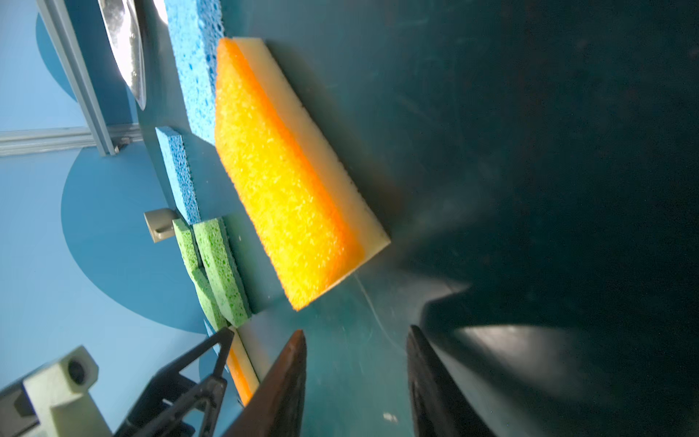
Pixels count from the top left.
Q1. Check if the spot at (255, 171) is closer to camera than the spot at (392, 150).
A1. Nope.

Q2. Check if the loose orange sponge at (288, 181) is closer to camera than the spot at (400, 32).
A2. Nope.

Q3. Check if the spot at (335, 347) is closer to camera than the spot at (347, 86).
A3. Nope.

Q4. Please report the distance between the lens and the spot at (489, 382).
A4. Looking through the camera, the spot at (489, 382) is about 8.2 cm away.

Q5. does the spot at (355, 40) sit further than 20 cm away from the lens
A5. Nope.

Q6. If you measured straight from the spot at (355, 40) to the loose orange sponge at (288, 181) with a ruler, what would you get?
A6. Between the spot at (355, 40) and the loose orange sponge at (288, 181), the distance is 5.5 cm.

Q7. Checking: how far is the spot at (255, 171) from the spot at (489, 382)?
A7. Taking depth into account, the spot at (255, 171) and the spot at (489, 382) are 12.1 cm apart.

Q8. Distance, the spot at (347, 86) to the spot at (400, 32)?
A8. Taking depth into account, the spot at (347, 86) and the spot at (400, 32) are 2.7 cm apart.

